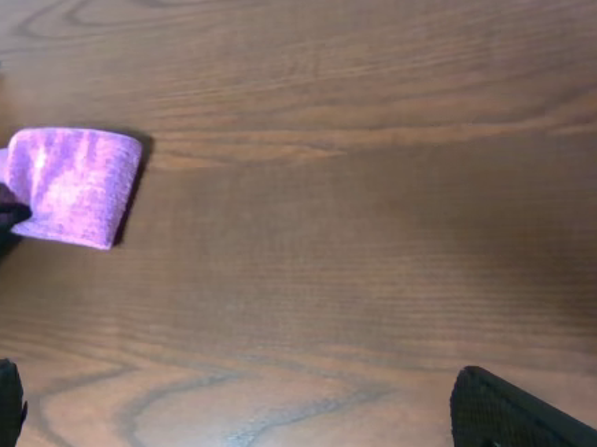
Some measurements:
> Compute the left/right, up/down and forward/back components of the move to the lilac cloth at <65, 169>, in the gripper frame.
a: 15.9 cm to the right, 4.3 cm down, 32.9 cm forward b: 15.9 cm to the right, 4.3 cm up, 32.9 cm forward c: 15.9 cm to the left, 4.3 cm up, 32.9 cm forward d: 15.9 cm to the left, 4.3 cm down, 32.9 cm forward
d
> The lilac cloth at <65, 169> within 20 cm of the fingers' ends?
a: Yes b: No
b
